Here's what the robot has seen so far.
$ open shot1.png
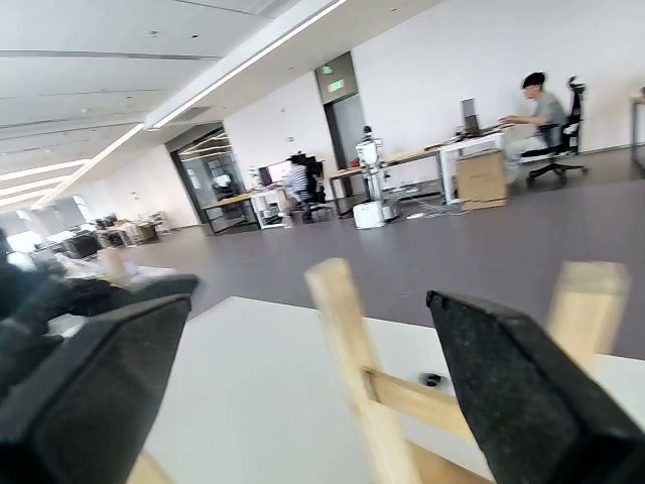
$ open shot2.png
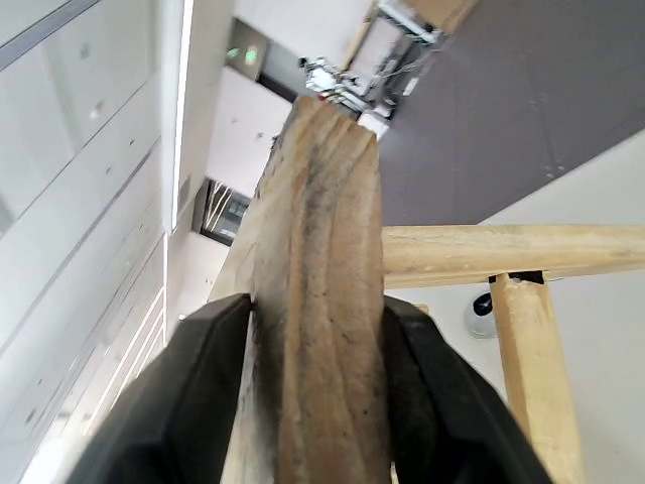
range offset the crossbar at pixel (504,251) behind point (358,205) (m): 0.038
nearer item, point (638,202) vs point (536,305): point (536,305)
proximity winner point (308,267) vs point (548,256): point (308,267)
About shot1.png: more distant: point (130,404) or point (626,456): point (130,404)
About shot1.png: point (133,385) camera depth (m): 0.070
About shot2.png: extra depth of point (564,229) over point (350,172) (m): 0.045
